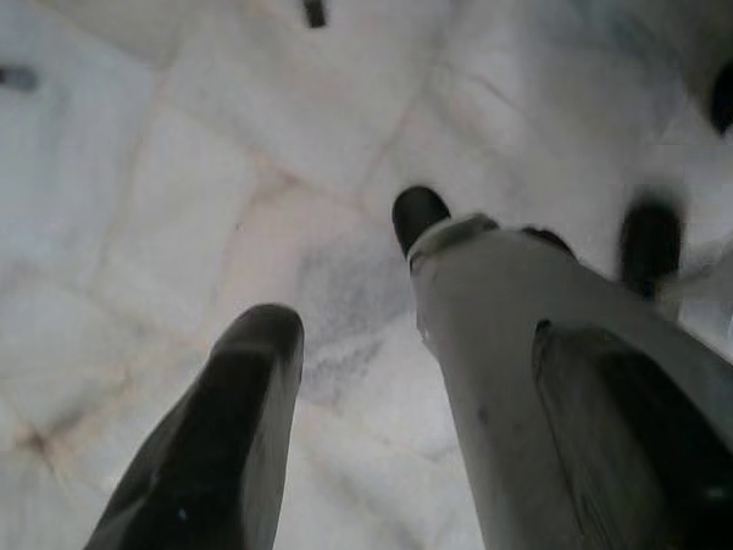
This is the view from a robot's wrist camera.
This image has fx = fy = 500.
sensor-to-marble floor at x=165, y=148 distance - 61 cm
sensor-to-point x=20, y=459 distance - 67 cm
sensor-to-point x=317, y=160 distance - 61 cm
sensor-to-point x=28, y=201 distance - 63 cm
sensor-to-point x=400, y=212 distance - 60 cm
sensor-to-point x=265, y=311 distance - 9 cm
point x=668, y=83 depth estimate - 59 cm
